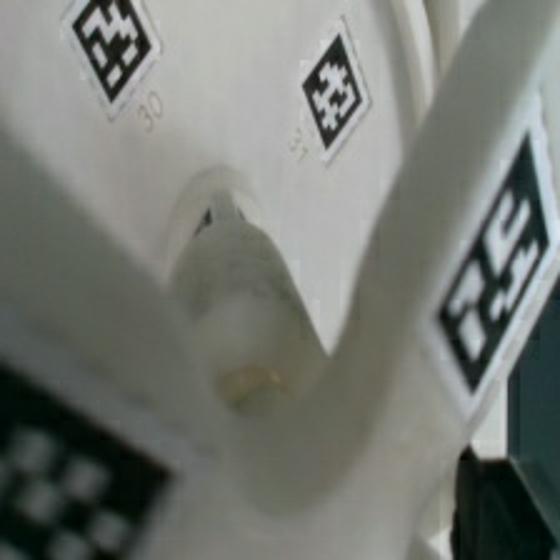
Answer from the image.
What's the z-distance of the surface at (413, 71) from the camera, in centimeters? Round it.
17cm.
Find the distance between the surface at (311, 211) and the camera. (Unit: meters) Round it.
Around 0.18m.
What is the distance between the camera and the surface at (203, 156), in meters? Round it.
The camera is 0.16m from the surface at (203, 156).
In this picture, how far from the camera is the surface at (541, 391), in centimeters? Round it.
Maybe 23cm.
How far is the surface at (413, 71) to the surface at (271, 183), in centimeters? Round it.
7cm
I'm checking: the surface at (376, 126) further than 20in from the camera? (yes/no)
No
